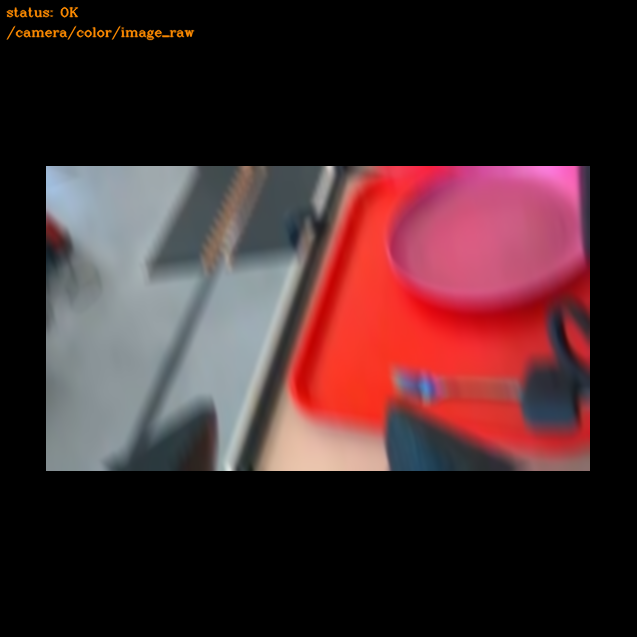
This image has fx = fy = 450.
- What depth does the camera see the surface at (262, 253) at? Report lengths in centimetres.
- approx. 235 centimeters
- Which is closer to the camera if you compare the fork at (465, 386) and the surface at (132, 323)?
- the fork at (465, 386)
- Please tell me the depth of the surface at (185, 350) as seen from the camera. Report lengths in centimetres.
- approx. 213 centimeters
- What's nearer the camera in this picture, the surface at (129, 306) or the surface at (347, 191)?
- the surface at (347, 191)
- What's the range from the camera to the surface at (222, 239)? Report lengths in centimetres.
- approx. 256 centimeters
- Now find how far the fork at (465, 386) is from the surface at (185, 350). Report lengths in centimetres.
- approx. 181 centimeters
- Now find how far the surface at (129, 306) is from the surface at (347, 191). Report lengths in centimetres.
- approx. 206 centimeters
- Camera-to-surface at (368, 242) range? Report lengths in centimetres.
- approx. 73 centimeters
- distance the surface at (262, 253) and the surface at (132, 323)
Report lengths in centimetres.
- approx. 84 centimeters
